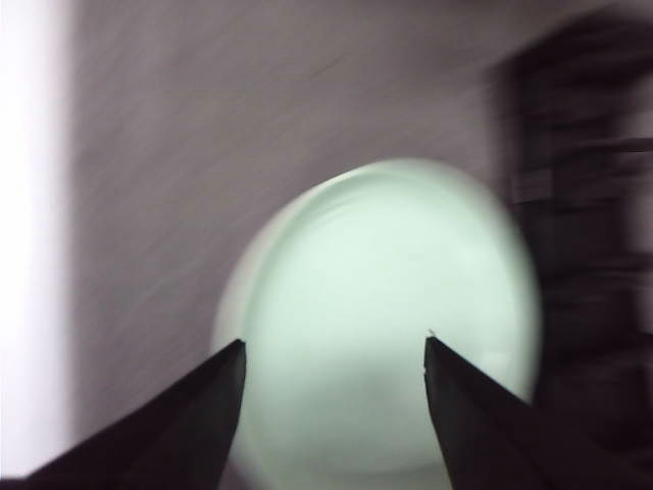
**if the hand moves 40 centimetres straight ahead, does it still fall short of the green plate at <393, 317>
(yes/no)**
No

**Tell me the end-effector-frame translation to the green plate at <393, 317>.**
Right: 3.6 centimetres, then down: 7.6 centimetres, then forward: 14.7 centimetres

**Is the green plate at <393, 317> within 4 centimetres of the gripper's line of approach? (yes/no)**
No

